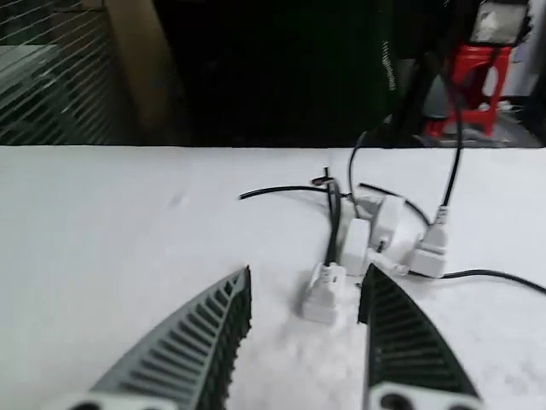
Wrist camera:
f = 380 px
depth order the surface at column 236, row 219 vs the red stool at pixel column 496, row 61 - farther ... the red stool at pixel column 496, row 61
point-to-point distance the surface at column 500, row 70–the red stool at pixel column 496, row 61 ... 2.7 in
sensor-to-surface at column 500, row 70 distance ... 89.9 in
